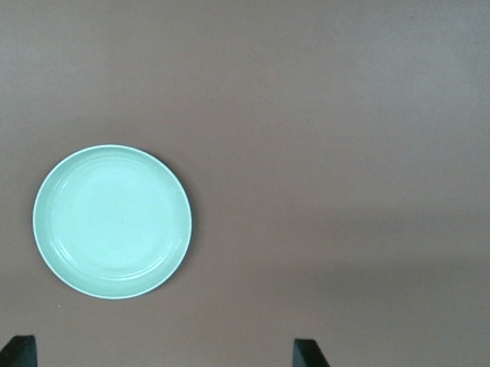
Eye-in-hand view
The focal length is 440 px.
will need to grip the blue plate near (x=110, y=216), how wide is it
Answer:
198 mm
